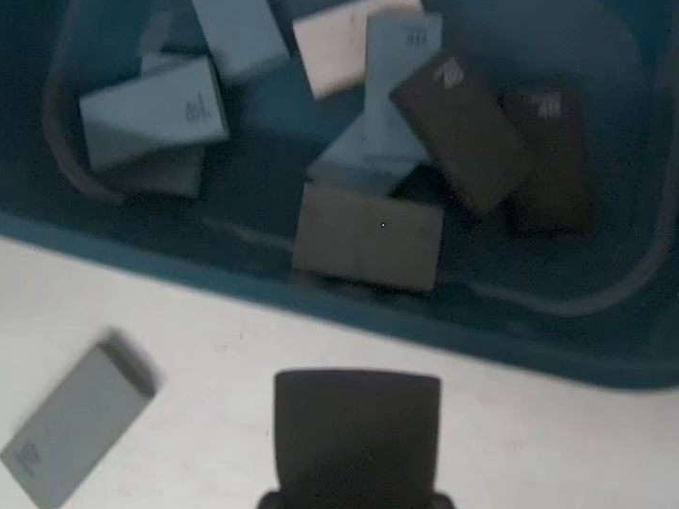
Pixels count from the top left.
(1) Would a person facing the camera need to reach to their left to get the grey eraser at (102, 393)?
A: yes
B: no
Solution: B: no
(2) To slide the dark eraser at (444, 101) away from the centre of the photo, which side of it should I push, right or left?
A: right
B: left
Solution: B: left
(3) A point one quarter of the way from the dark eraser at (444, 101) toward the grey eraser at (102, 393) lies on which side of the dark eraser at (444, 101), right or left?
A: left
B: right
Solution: A: left
